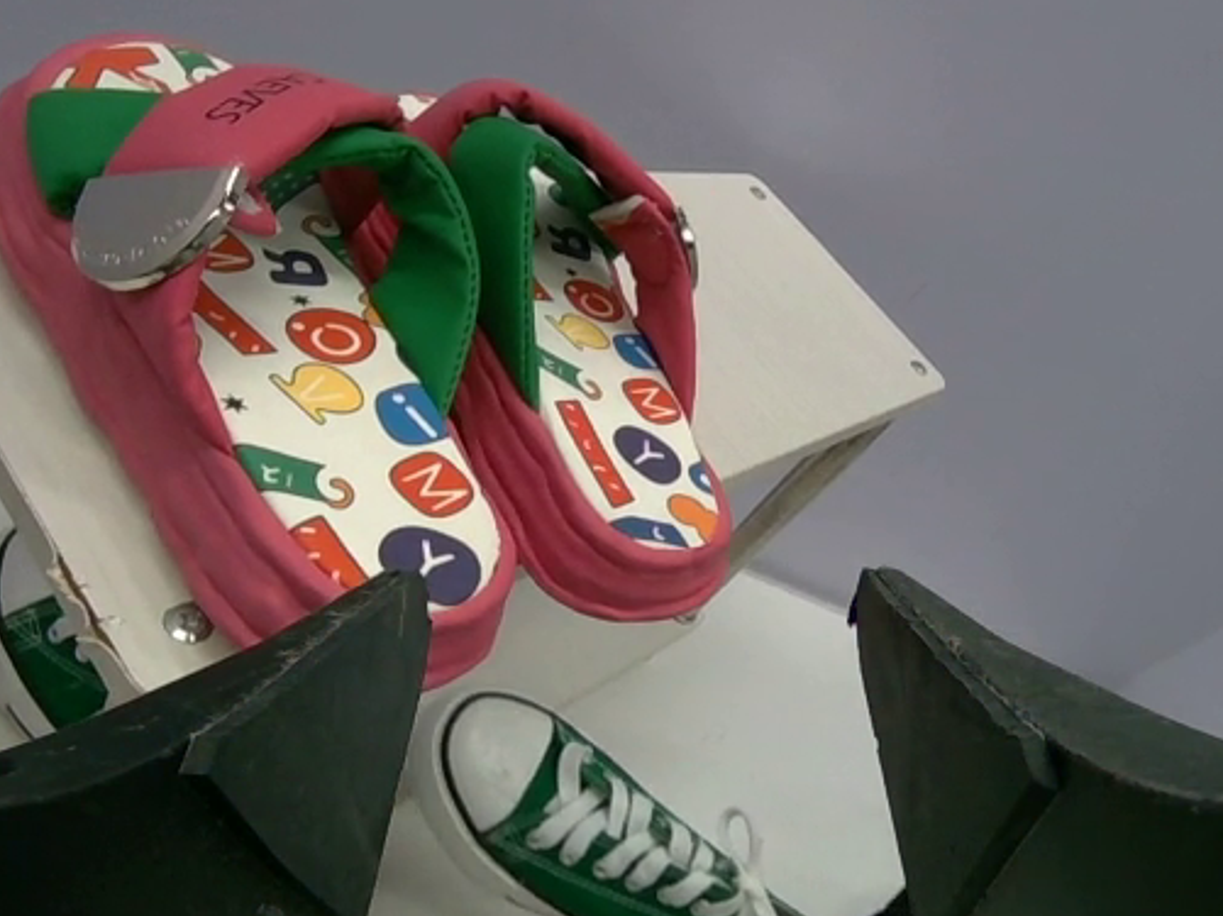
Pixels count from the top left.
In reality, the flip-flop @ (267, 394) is 11.1 cm wide.
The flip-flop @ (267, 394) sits 24.7 cm from the camera.
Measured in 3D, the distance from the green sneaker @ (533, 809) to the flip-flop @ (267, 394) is 24.3 cm.
